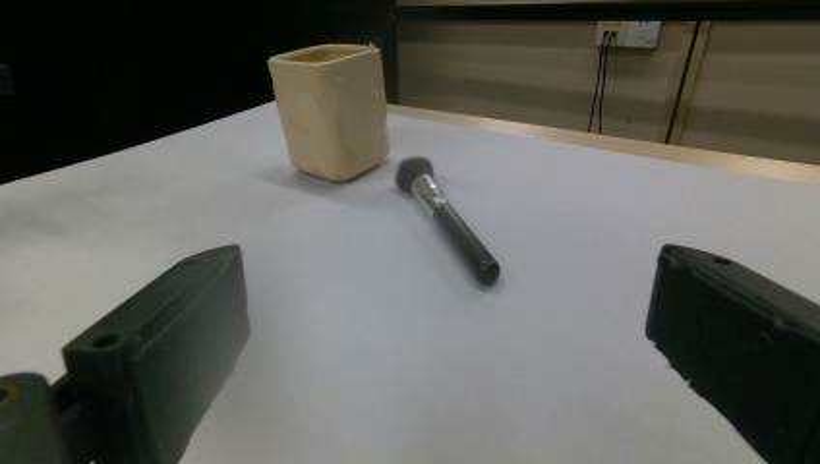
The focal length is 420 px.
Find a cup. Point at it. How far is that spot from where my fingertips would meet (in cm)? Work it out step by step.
Where the fingertips would meet: pixel (442, 255), depth ≈ 11.2 cm
Cup: pixel (329, 80), depth ≈ 34.3 cm
Forward = object depth − fingertip depth = 34.3 − 11.2 = 23.1 cm
Right of the fingertips ≈ -7.4 cm
Down from the fingertips ≈ -13.0 cm
Straight-line distance = √(forward² + right² + down²) = √(23.1² + (-7.4)² + (-13.0)²) = 27.5 cm
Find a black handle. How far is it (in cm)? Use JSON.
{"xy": [486, 267], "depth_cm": 25.2}
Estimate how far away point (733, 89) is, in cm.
120.7
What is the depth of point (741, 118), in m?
1.23
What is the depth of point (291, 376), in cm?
21.0
